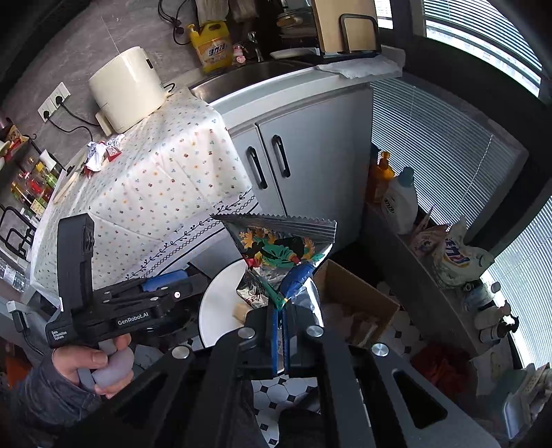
Is a cardboard box in the frame?
yep

the camera and the flowered tablecloth at (155,179) more than 80 centimeters apart?
nope

Point to a cream appliance.
(127,85)

Can the camera see the low ledge right now?
yep

